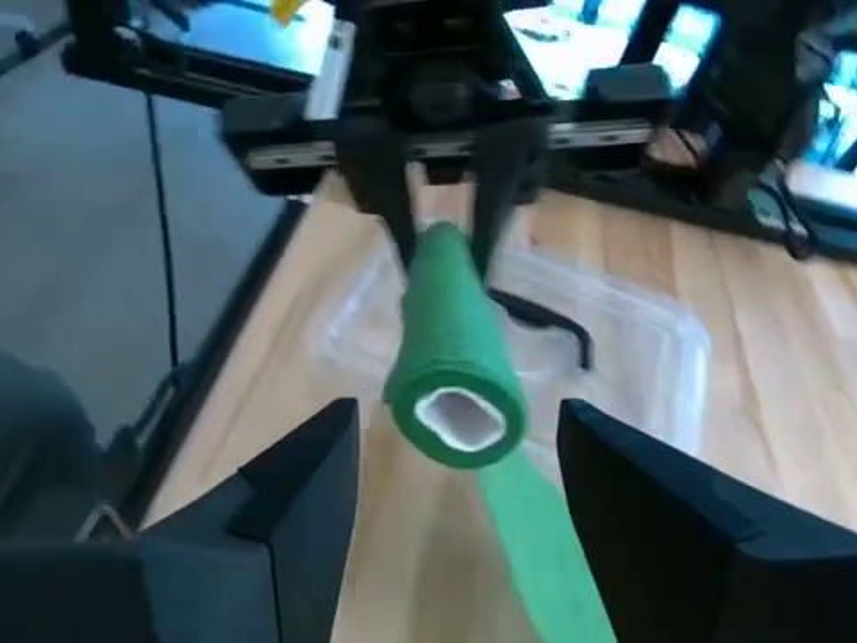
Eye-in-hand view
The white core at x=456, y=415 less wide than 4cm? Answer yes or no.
Yes

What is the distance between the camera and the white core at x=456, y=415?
14.1cm

